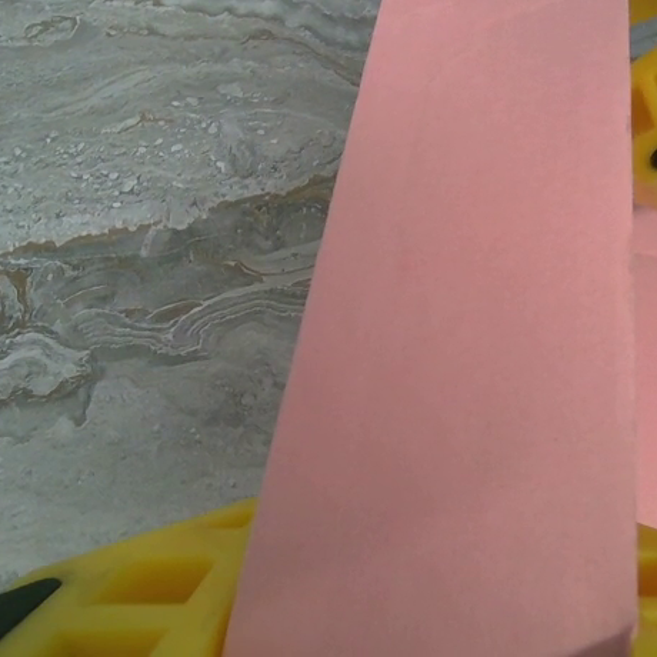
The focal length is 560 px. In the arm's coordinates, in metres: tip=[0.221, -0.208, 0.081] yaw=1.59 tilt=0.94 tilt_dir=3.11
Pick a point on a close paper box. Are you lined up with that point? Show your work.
Close paper box: at (477, 330)
Going straight down, the gripper lands at: (406, 526)
Error right in the picture ≈ 0.004 m
Error up in the picture ≈ 0.015 m
Picture right, in the arm's axes = (cos(yaw), sin(yaw)) = (cos(1.59), sin(1.59)) = (-0.019, 1.000)
Picture up, in the arm's axes = (-sin(yaw), cos(yaw)) = (-1.000, -0.019)
Move = error right * picture right + error up * picture up = 0.004 * (-0.019, 1.000) + 0.015 * (-1.000, -0.019) = (-0.015, 0.004) m
New position = tip + move = (0.221, -0.208) + (-0.015, 0.004) = (0.206, -0.204) m
Distance to move = sqrt((-0.015)^2 + 0.004^2) = 0.016 m
Lined up (within 0.02 m)? 0.016 < 0.02, so yes
